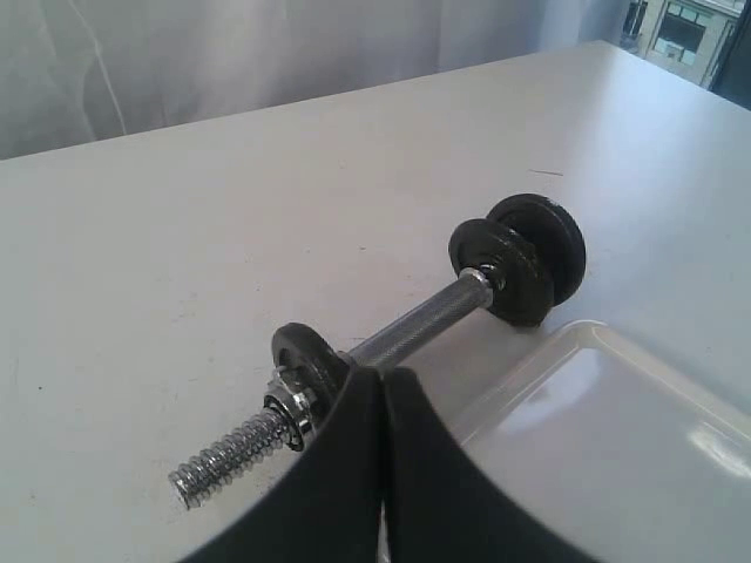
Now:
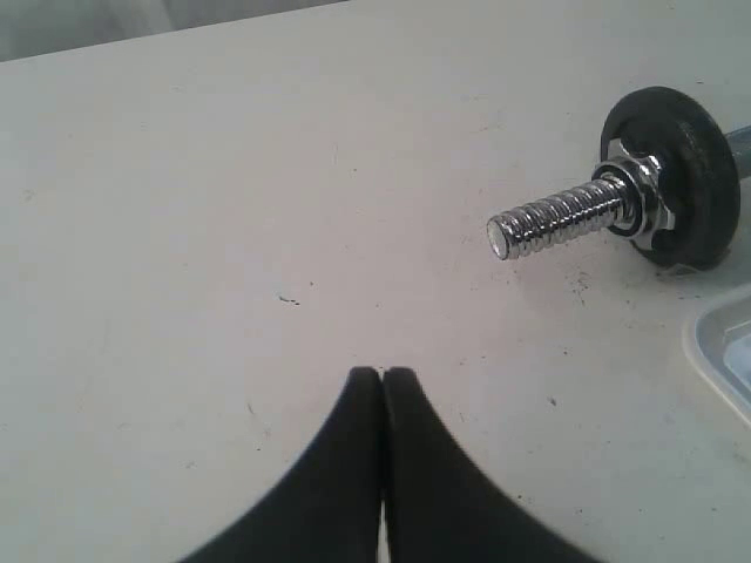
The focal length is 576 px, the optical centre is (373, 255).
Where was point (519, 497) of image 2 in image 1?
out of view
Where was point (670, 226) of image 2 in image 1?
hidden
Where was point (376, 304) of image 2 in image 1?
out of view
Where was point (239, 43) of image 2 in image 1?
out of view
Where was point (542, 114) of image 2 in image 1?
[234, 294]
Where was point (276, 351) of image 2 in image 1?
out of view
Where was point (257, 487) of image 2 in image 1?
out of view
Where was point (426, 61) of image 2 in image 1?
[122, 229]
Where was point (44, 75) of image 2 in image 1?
out of view
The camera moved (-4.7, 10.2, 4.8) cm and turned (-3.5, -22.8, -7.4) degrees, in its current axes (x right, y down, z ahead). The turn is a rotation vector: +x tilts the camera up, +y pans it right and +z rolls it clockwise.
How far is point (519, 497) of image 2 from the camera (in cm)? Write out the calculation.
Same point in image 1: out of view, so can't triangulate
Depth ≈ 22.5 cm
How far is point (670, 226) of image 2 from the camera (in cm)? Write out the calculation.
Same point in image 1: hidden, so can't triangulate
Depth ≈ 26.5 cm
